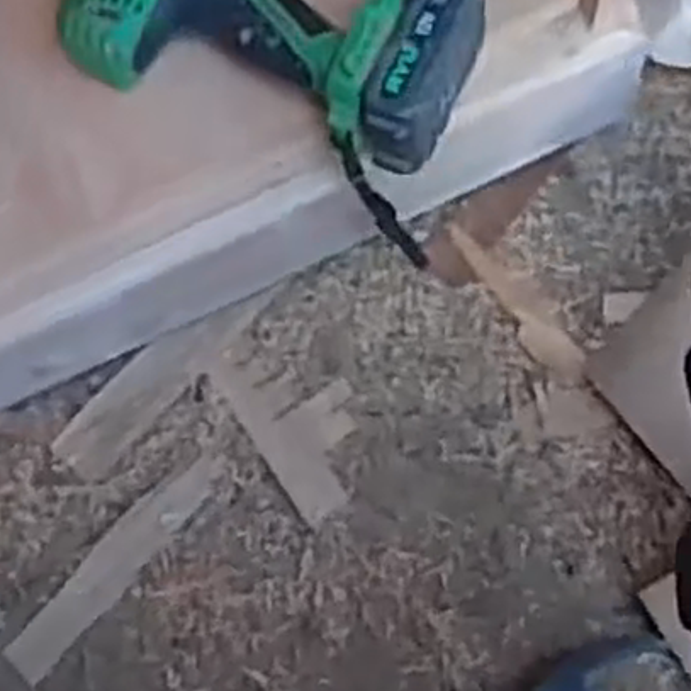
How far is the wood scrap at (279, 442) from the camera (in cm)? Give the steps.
Edge pixels: (222, 358), (329, 517)
Real size: about 11.8 cm
Size in pixels = sqrt((329 - 222)^2 + (517 - 358)^2) = 192 px
Focal length: about 1230 px
Depth = focal length * real size / size in pixels = 1230 * 11.8 / 192 = 75.6 cm
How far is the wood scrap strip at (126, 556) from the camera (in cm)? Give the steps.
Edge pixels: (211, 455), (18, 672)
Real size: about 17.7 cm
Size in pixels = sqrt((211 - 18)^2 + (672 - 455)^2) = 290 px
Depth = focal length * real size / size in pixels = 1230 * 17.7 / 290 = 75.1 cm
